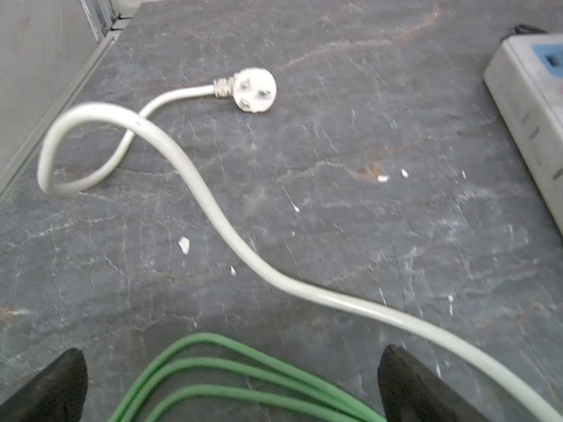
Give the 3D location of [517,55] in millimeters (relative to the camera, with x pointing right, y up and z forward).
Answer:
(151, 96, 221)

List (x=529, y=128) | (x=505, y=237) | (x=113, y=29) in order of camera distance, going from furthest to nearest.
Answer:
(x=113, y=29) → (x=529, y=128) → (x=505, y=237)

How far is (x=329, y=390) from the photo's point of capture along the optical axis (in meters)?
0.136

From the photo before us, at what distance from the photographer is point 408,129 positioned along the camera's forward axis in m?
0.227

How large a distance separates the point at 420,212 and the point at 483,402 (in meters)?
0.087

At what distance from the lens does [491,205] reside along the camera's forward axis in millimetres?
193

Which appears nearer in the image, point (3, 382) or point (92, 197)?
point (3, 382)

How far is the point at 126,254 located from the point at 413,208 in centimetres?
17.2

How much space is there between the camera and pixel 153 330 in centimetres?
14.7

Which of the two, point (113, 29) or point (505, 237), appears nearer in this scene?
point (505, 237)

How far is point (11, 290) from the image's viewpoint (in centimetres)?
15.4

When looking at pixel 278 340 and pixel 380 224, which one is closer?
pixel 278 340

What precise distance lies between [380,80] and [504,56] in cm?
7.6

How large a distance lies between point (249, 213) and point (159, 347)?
0.282 ft

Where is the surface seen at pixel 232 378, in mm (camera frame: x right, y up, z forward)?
(-24, -71, 138)

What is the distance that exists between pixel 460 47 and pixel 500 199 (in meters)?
0.155

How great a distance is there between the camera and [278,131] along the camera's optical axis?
22.7 centimetres

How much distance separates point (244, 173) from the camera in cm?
20.5

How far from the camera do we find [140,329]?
14.7cm

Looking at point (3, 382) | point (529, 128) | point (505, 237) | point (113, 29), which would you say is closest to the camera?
point (3, 382)

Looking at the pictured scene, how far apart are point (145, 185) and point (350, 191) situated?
13.8 centimetres

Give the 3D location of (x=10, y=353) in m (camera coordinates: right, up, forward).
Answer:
(-0.141, -0.070, 0.137)

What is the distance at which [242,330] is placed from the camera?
0.490 feet
